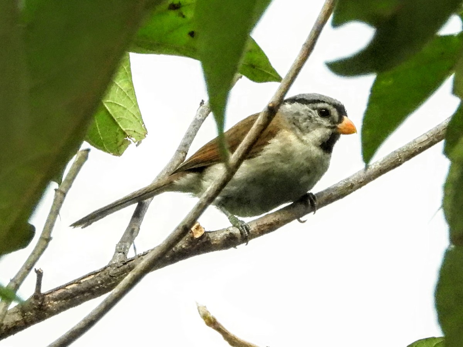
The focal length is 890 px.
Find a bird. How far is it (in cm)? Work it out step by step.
Position in the image: (261, 167)
Edge pixels: (71, 224), (351, 123)
Size in pixels = √((351 − 71)² + (224 − 123)²) = 298 px
Real size ≈ 15.5 cm
Depth = focal length × real size ÷ size in pixels = 890 × 15.5 ÷ 298 = 46.3 cm
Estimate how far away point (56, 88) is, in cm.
18.5
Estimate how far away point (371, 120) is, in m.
0.209
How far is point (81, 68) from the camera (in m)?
0.185
